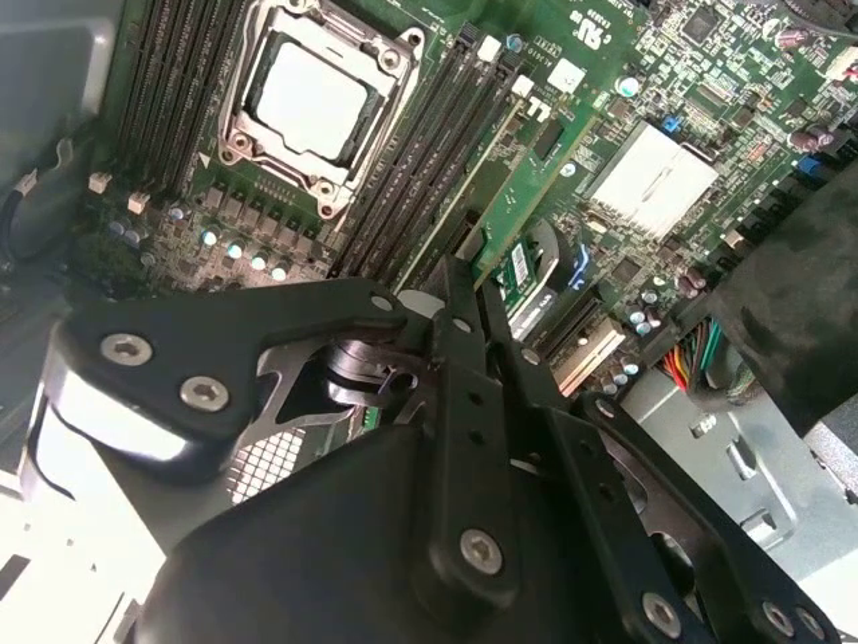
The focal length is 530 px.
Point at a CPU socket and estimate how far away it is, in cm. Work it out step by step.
Pixel: (323, 86)
Opposite edges: (230, 82), (392, 130)
Apparent size = sqrt((392 - 230)^2 + (130 - 82)^2) = 169 px
Real size: about 7.8 cm
Distance from the camera = focal length * real size / apparent size = 530 * 7.8 / 169 = 24.5 cm
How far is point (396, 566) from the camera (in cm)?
6.7
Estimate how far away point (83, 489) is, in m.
0.074
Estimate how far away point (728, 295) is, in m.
0.251
